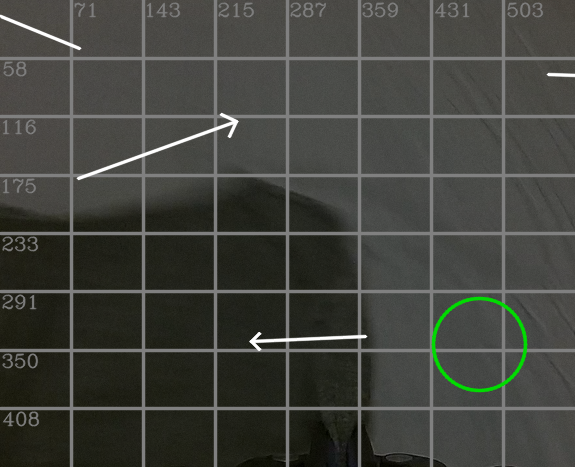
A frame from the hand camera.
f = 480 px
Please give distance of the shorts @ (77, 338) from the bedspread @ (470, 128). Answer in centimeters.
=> 35.6 cm
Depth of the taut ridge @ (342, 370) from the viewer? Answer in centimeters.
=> 21.6 cm
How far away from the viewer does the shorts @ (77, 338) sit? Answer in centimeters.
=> 21.1 cm
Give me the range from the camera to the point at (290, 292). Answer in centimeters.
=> 24.6 cm
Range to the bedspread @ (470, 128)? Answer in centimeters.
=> 40.9 cm
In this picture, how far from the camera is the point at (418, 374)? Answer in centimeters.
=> 24.2 cm
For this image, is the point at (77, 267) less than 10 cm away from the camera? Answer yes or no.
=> no
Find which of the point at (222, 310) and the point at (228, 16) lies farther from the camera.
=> the point at (228, 16)
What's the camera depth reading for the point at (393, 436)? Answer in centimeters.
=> 21.4 cm
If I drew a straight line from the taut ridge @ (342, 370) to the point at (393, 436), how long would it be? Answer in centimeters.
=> 4.2 cm
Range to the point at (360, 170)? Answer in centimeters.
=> 34.7 cm
